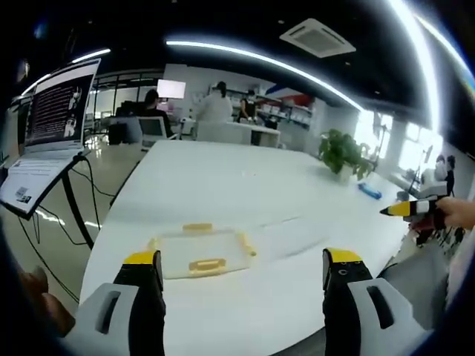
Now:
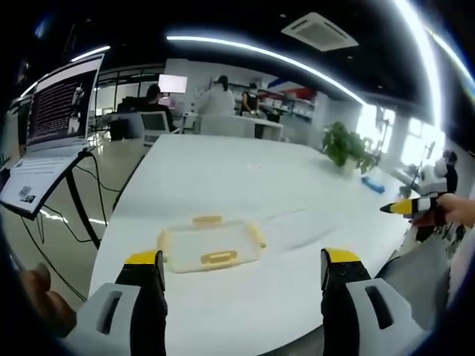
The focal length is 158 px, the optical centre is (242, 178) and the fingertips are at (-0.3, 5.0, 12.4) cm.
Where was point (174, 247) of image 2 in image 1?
[164, 253]
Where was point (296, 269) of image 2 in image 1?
[288, 278]
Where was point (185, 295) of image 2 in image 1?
[173, 301]
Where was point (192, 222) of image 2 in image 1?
[183, 229]
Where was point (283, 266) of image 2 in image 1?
[274, 275]
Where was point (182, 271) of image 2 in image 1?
[170, 277]
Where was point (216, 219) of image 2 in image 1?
[206, 226]
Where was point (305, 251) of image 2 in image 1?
[298, 259]
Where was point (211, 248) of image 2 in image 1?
[200, 256]
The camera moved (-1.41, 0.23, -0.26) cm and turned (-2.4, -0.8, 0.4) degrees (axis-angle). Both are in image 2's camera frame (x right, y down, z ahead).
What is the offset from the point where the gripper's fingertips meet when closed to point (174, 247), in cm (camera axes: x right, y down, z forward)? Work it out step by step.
In image 1: (164, 253)
Lens distortion: too large to triangulate
Depth ≈ 25.4 cm
Right of the camera ≈ -12.5 cm
Down from the camera ≈ 12.9 cm
From the fingertips = (right, down, depth) - fingertips = (-12.5, 12.9, 25.4) - (-0.3, 5.0, 12.4) = (-12.2, 7.9, 13.0) cm
Between the fingers? no
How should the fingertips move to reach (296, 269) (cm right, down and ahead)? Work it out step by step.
In image 1: (288, 278)
Lens distortion: too large to triangulate
Depth ≈ 24.8 cm
Right of the camera ≈ 10.2 cm
Down from the camera ≈ 17.2 cm
From the fingertips = (right, down, depth) - fingertips = (10.2, 17.2, 24.8) - (-0.3, 5.0, 12.4) = (10.5, 12.2, 12.4) cm
Between the fingers? no
